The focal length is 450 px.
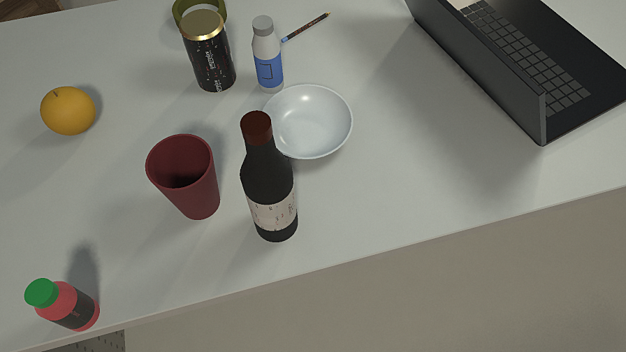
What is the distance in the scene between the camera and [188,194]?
55.0cm

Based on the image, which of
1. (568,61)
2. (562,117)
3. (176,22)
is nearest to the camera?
(562,117)

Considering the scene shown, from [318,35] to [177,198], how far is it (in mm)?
421

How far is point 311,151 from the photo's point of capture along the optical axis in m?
0.682

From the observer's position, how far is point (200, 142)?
0.574m

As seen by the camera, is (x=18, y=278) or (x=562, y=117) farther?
(x=562, y=117)

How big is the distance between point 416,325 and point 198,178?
0.889 meters

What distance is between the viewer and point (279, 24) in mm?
831

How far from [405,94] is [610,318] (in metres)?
1.030

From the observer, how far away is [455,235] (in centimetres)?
63.0

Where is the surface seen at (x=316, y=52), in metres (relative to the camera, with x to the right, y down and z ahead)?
(0.006, -0.217, 0.794)

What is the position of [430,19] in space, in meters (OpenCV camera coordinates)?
(0.184, -0.246, 0.705)

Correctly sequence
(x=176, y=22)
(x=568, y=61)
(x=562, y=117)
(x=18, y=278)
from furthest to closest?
1. (x=176, y=22)
2. (x=568, y=61)
3. (x=562, y=117)
4. (x=18, y=278)

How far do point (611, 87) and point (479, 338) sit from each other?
2.625ft

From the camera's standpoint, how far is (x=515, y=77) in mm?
529

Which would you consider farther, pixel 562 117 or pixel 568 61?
pixel 568 61

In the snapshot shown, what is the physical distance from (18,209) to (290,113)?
0.421m

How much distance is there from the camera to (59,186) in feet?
2.188

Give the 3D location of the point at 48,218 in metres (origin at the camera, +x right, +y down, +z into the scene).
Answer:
(-0.376, 0.061, 0.640)

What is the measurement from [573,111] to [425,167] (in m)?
0.257

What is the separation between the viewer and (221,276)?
593mm

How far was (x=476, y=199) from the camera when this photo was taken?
64.4 centimetres
